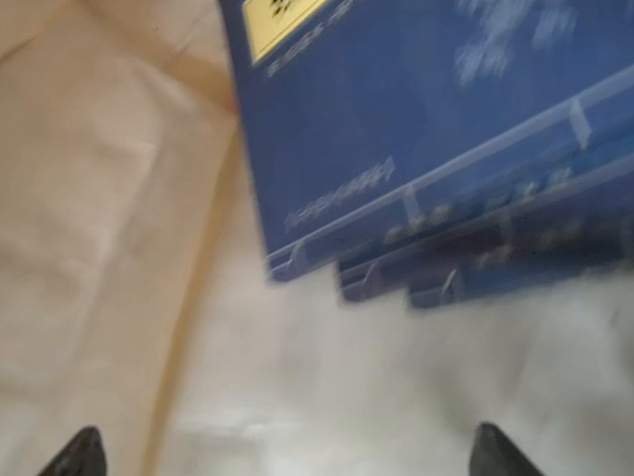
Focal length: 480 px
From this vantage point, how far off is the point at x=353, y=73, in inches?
The distance from the camera to the point at x=353, y=73 is 6.6 in.
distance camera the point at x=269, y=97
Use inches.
From where the picture was taken, the point at x=269, y=97 is about 7.6 in away.
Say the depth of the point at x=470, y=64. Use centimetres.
From where the picture was taken, the point at x=470, y=64 is about 13.9 cm away.
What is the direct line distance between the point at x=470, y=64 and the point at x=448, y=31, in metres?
The point at x=470, y=64 and the point at x=448, y=31 are 0.013 m apart.
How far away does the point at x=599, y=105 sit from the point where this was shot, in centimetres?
The distance between the lens and the point at x=599, y=105 is 12.1 cm.
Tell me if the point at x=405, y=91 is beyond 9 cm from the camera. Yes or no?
Yes.
